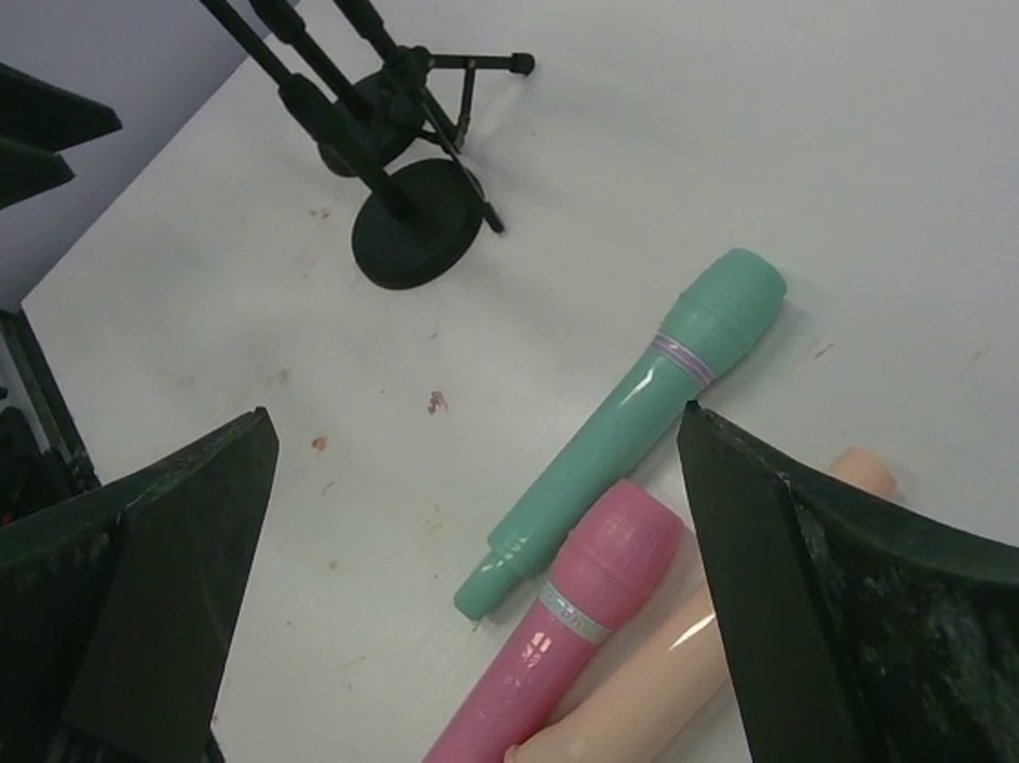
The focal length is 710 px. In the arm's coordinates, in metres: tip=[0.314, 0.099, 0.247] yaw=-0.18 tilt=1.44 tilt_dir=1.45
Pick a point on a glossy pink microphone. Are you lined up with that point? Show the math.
Glossy pink microphone: at (615, 555)
Going straight down, the gripper lands at: (689, 603)
Error right in the picture ≈ -0.028 m
Error up in the picture ≈ 0.021 m
Picture right, in the arm's axes = (cos(yaw), sin(yaw)) = (cos(-0.18), sin(-0.18)) = (0.984, -0.179)
Picture up, in the arm's axes = (-sin(yaw), cos(yaw)) = (0.179, 0.984)
Move = error right × picture right + error up × picture up = -0.028 × (0.984, -0.179) + 0.021 × (0.179, 0.984) = (-0.024, 0.026) m
New position = tip + move = (0.314, 0.099) + (-0.024, 0.026) = (0.290, 0.125) m
Distance to move = √((-0.024)² + 0.026²) = 0.035 m
Lined up (within 0.02 m)? 0.035 ≥ 0.02, so no
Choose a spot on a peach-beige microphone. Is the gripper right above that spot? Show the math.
Peach-beige microphone: at (635, 713)
Going straight down, the gripper lands at: (689, 603)
Error right in the picture ≈ -0.027 m
Error up in the picture ≈ -0.042 m
Picture right, in the arm's axes = (cos(yaw), sin(yaw)) = (cos(-0.18), sin(-0.18)) = (0.984, -0.179)
Picture up, in the arm's axes = (-sin(yaw), cos(yaw)) = (0.179, 0.984)
Move = error right × picture right + error up × picture up = -0.027 × (0.984, -0.179) + (-0.042) × (0.179, 0.984) = (-0.034, -0.036) m
New position = tip + move = (0.314, 0.099) + (-0.034, -0.036) = (0.280, 0.063) m
Distance to move = √((-0.034)² + (-0.036)²) = 0.050 m
Lined up (within 0.02 m)? 0.050 ≥ 0.02, so no
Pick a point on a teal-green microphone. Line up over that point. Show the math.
Teal-green microphone: at (720, 318)
Going straight down, the gripper lands at: (689, 603)
Error right in the picture ≈ 0.037 m
Error up in the picture ≈ 0.129 m
Picture right, in the arm's axes = (cos(yaw), sin(yaw)) = (cos(-0.18), sin(-0.18)) = (0.984, -0.179)
Picture up, in the arm's axes = (-sin(yaw), cos(yaw)) = (0.179, 0.984)
Move = error right × picture right + error up × picture up = 0.037 × (0.984, -0.179) + 0.129 × (0.179, 0.984) = (0.059, 0.120) m
New position = tip + move = (0.314, 0.099) + (0.059, 0.120) = (0.373, 0.219) m
Distance to move = √(0.059² + 0.120²) = 0.134 m
Lined up before moving (within 0.02 m)? 0.134 ≥ 0.02, so no
